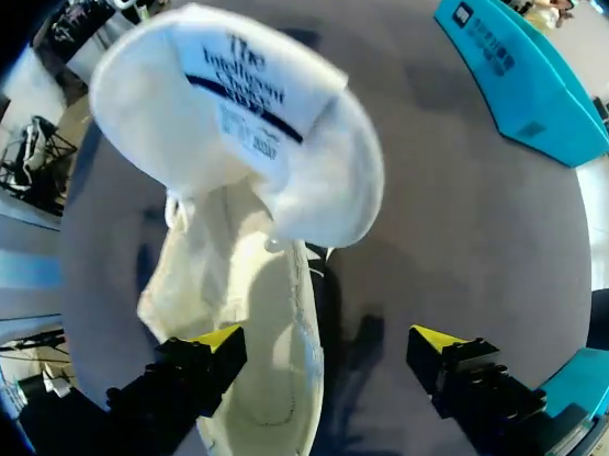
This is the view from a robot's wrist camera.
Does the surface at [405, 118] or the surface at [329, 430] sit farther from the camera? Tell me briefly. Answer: The surface at [405, 118], I'd say.
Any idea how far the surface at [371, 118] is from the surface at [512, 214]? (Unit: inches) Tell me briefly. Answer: Looks like 8.3 inches.
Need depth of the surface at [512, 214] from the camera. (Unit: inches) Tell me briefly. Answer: Maybe 7.8 inches.
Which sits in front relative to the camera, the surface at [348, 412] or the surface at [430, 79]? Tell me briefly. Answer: The surface at [348, 412], it seems.
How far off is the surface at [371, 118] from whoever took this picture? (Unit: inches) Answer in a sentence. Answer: I'd say 8.6 inches.
